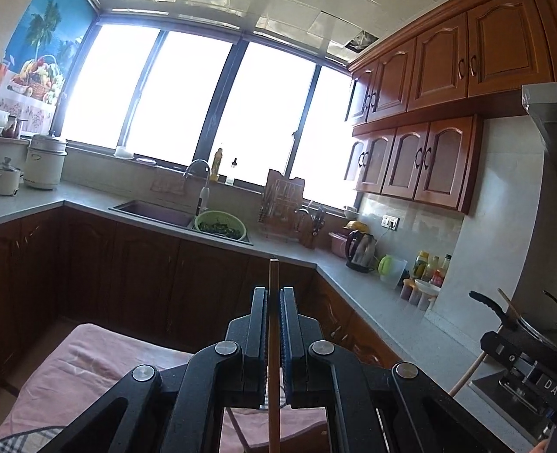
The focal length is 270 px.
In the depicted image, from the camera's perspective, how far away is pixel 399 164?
1.371m

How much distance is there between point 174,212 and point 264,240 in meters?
0.611

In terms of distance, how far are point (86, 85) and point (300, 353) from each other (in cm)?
251.3

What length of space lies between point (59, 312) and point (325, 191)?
7.041ft

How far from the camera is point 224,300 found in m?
1.363

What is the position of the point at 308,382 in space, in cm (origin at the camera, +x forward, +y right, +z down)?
(6.4, 0.8, 4.3)

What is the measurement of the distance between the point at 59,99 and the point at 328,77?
7.511 feet

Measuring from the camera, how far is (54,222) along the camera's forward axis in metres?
1.030

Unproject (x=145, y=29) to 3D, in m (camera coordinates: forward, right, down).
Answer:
(1.593, -1.111, -1.657)

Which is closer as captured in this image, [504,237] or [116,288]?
[504,237]

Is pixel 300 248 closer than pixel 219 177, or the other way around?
pixel 300 248

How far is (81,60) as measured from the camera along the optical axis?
1471 mm

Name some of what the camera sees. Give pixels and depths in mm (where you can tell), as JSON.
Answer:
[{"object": "green colander", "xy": [220, 225], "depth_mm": 1605}, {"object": "grey countertop", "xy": [7, 211]}]

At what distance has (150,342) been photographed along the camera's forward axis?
4.367 ft

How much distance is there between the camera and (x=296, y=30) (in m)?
1.610

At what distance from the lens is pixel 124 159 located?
5.394ft

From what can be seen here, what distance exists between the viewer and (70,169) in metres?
1.563

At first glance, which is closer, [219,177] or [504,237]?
[504,237]
